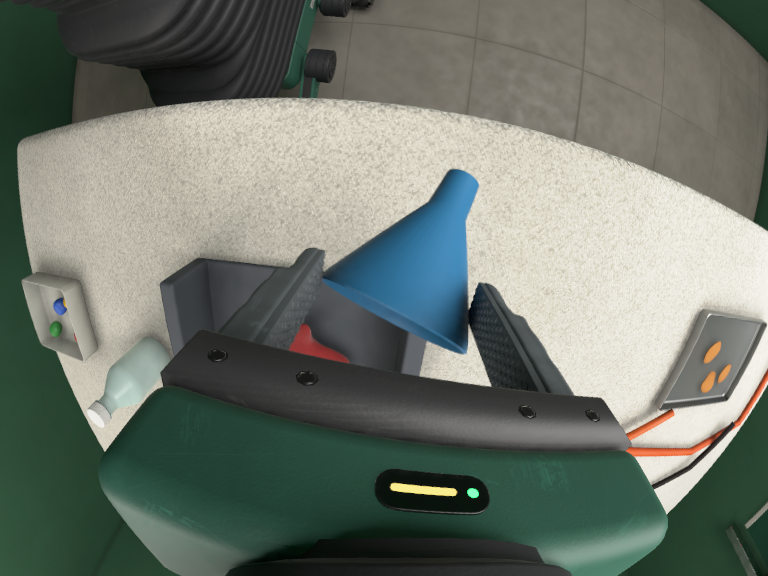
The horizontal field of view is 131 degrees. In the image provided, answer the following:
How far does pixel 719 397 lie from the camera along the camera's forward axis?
0.449 m

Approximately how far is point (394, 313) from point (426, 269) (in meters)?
0.085

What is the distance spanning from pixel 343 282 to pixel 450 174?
0.105m

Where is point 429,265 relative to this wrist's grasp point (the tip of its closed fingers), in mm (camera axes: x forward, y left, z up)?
(-15, -15, 10)

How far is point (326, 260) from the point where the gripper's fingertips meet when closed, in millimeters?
200

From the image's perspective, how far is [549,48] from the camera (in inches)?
32.97

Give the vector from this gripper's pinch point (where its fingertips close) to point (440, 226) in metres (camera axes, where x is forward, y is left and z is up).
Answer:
(0.002, -0.024, 0.034)

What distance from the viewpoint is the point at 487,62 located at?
88.1 cm

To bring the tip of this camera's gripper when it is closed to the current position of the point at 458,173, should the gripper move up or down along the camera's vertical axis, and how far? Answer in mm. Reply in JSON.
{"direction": "up", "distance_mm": 73}

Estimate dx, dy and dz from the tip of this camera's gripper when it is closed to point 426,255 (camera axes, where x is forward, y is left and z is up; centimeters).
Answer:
(-1.2, -1.4, 1.6)

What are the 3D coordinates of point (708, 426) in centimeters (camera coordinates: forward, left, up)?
(49.6, -79.5, -33.9)

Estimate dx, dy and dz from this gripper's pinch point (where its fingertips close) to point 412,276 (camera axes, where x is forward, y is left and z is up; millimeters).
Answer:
(-21, -6, 4)

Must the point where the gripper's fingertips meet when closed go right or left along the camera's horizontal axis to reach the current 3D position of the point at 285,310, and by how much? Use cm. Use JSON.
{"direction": "left", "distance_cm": 4.2}

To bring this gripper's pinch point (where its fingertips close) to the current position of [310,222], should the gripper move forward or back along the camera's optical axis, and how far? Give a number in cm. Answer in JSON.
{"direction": "forward", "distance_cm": 16.7}

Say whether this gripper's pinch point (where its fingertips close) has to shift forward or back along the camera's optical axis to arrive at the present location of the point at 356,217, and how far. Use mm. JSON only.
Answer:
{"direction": "forward", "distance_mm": 164}

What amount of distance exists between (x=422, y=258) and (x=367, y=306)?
8.6 cm

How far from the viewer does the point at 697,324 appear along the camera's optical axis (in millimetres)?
377

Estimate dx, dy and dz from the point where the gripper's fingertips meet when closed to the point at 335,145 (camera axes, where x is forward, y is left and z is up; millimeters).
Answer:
(134, 58, 144)

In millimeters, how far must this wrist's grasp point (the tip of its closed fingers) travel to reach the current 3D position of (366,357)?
242

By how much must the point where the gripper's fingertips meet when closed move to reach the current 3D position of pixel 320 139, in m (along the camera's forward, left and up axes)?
(0.132, 0.073, 0.151)
